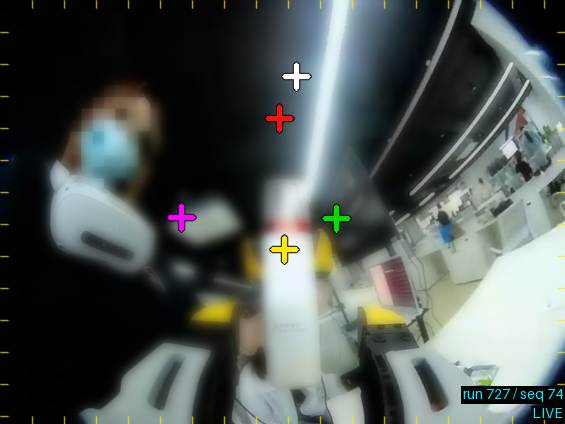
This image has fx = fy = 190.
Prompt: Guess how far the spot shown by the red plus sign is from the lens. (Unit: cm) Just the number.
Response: 199

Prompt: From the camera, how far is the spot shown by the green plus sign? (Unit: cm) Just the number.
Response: 93

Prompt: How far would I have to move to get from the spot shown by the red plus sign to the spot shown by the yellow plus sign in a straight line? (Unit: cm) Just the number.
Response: 224

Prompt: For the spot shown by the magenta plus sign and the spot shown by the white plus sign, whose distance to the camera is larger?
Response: spot shown by the magenta plus sign

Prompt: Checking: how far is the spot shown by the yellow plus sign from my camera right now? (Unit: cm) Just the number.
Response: 13

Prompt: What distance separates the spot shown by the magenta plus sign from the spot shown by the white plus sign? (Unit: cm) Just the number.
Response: 235

